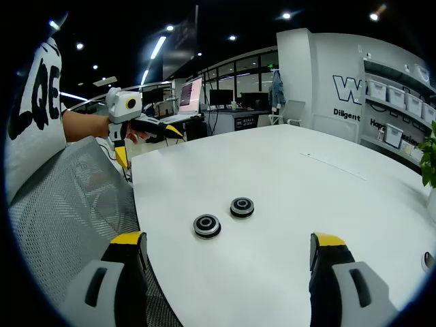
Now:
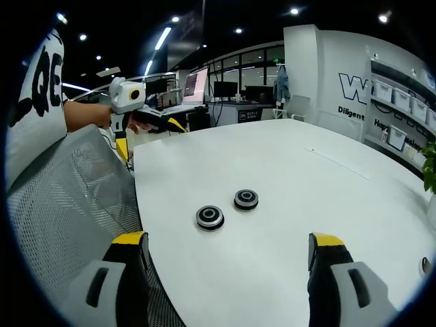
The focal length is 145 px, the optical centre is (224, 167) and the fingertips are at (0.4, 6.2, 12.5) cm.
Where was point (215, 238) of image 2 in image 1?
[213, 245]
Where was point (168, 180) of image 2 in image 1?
[165, 189]
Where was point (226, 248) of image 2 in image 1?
[224, 254]
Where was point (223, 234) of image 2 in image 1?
[221, 241]
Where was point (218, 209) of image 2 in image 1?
[214, 217]
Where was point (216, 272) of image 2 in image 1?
[215, 278]
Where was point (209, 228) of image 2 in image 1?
[206, 236]
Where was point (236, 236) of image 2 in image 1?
[233, 243]
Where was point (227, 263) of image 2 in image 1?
[225, 269]
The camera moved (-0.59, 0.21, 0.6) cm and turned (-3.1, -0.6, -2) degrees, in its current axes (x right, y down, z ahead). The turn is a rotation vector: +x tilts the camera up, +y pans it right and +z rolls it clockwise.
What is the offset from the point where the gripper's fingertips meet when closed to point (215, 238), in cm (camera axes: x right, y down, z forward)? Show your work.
Same point in image 1: (213, 245)
Lens distortion: too large to triangulate
Depth ~ 19.7 cm
Right of the camera ~ -1.3 cm
Down from the camera ~ 10.5 cm
From the fingertips = (right, down, depth) - fingertips = (-1.3, 10.5, 19.7) - (0.4, 6.2, 12.5) = (-1.7, 4.3, 7.2) cm
Between the fingers? no
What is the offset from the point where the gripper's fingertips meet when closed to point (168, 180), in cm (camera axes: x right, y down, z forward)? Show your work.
Same point in image 1: (165, 189)
Lens distortion: small
Without the rotation = (165, 189) rotated by (3.1, 0.6, 2) degrees = (167, 179)
Disparity in x = 167 - 168 = -1 px, too small to triangulate
Depth ~ 33.2 cm
Right of the camera ~ -13.5 cm
Down from the camera ~ 3.1 cm
From the fingertips = (right, down, depth) - fingertips = (-13.5, 3.1, 33.2) - (0.4, 6.2, 12.5) = (-13.9, -3.1, 20.7) cm
Between the fingers? no
